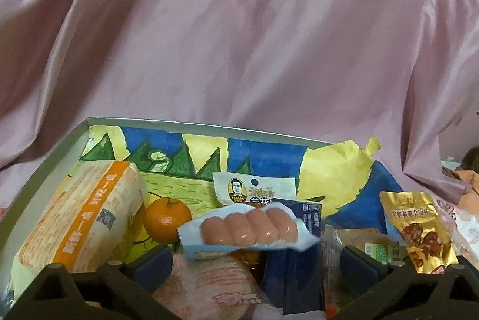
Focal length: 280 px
Prompt: If the arm picks up the orange located at (165,214) and sets it down on the sausage pack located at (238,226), is its sideways motion in the image rightward?
Response: yes

Prompt: After trading the spots of the orange located at (165,214) and the sausage pack, which way would the sausage pack have moved in the picture, right or left?
Response: left

